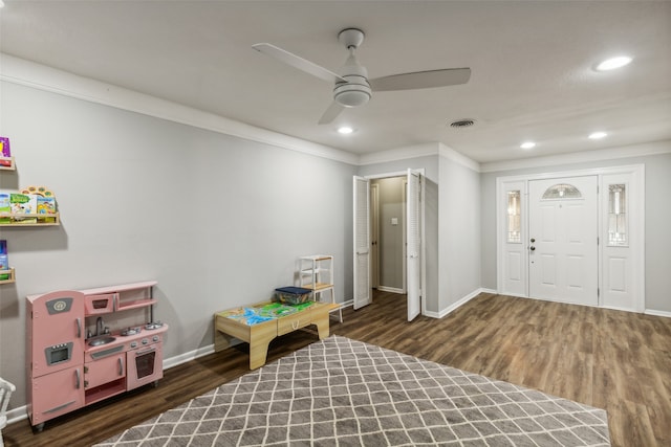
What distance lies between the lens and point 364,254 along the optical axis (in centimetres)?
511

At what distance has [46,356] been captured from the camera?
213 centimetres

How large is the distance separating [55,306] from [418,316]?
4.01 meters

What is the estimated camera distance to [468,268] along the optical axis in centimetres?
556

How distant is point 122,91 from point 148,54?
2.43ft

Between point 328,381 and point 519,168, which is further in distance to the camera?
point 519,168

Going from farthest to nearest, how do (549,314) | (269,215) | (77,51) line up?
(549,314) → (269,215) → (77,51)

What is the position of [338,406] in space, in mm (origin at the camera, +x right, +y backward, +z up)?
(20, -2389, -1374)

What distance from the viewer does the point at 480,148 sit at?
4.83m

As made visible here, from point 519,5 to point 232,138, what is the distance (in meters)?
2.80

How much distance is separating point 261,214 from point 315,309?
4.22 ft

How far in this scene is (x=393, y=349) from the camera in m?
3.47

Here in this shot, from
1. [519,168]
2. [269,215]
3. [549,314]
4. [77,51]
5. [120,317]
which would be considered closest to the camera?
[77,51]

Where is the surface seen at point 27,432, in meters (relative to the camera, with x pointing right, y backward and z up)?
(-2.02, -2.10, -1.38)

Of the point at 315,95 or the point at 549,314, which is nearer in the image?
the point at 315,95

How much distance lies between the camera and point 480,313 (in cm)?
478

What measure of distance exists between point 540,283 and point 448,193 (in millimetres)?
2556

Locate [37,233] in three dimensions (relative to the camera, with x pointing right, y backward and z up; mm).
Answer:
(-2140, -2289, -75)

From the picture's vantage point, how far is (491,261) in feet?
19.9

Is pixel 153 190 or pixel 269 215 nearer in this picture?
pixel 153 190

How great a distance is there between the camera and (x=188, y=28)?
1871 millimetres

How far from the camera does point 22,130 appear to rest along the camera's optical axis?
2240mm

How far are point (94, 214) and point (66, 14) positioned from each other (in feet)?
4.65
